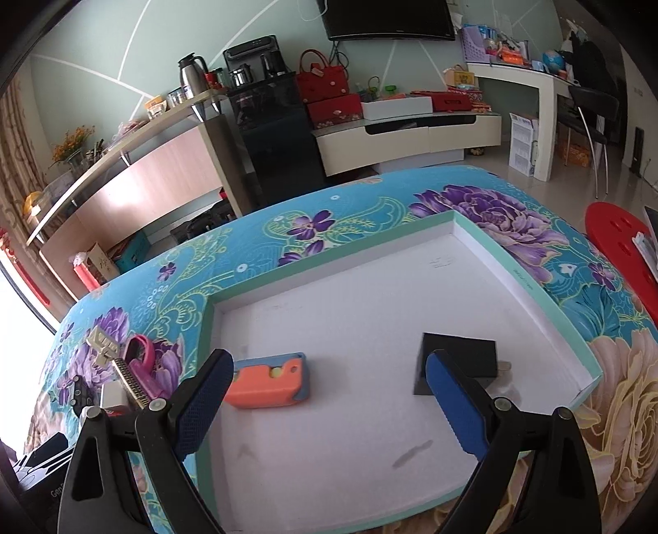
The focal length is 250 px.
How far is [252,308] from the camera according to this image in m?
0.255

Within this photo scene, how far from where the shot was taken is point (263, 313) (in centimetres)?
24.6

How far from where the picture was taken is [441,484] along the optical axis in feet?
0.350

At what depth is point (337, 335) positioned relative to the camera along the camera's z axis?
0.685ft

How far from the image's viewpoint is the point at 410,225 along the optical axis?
24.7cm

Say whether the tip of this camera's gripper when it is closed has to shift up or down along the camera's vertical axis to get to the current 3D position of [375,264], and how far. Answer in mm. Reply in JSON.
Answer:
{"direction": "up", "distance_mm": 55}

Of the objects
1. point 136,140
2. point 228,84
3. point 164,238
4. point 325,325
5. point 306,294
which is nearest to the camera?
point 325,325

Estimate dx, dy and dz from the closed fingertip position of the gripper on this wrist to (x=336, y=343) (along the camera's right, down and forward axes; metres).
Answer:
(0.006, 0.014, 0.074)

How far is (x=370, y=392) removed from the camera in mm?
167

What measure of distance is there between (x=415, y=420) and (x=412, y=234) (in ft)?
0.601

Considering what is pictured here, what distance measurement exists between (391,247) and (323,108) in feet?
4.109

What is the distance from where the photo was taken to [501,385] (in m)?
0.139

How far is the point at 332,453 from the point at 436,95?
5.486ft

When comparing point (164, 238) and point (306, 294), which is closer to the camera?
point (306, 294)

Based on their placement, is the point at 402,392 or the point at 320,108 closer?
the point at 402,392

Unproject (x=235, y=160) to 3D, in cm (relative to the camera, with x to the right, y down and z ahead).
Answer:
(-47.2, -62.2, 111.2)

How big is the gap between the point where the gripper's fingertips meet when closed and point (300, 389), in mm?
53

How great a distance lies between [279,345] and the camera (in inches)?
8.46

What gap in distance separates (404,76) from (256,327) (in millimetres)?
1774

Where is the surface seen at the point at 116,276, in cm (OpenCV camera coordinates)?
(-128.3, -3.9, 112.9)

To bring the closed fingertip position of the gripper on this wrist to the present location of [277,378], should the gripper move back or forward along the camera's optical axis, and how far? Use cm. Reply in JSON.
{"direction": "forward", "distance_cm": 4.0}

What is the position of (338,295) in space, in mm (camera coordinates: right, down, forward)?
(10, 13, 239)

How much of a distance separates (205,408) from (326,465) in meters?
0.104

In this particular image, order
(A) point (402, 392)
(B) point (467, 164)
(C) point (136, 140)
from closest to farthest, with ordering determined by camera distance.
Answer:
(A) point (402, 392)
(C) point (136, 140)
(B) point (467, 164)

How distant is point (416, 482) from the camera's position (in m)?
0.113

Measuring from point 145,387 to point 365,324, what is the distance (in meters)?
0.235

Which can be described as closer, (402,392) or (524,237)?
(402,392)
